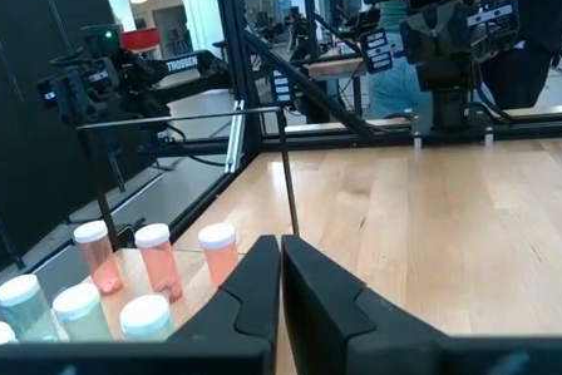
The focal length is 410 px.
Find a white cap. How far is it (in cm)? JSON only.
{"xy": [152, 236], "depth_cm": 32.1}
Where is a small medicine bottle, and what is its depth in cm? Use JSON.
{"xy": [90, 235], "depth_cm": 35.1}
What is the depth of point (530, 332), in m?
0.293
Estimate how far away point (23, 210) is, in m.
2.364
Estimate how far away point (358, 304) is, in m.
0.067
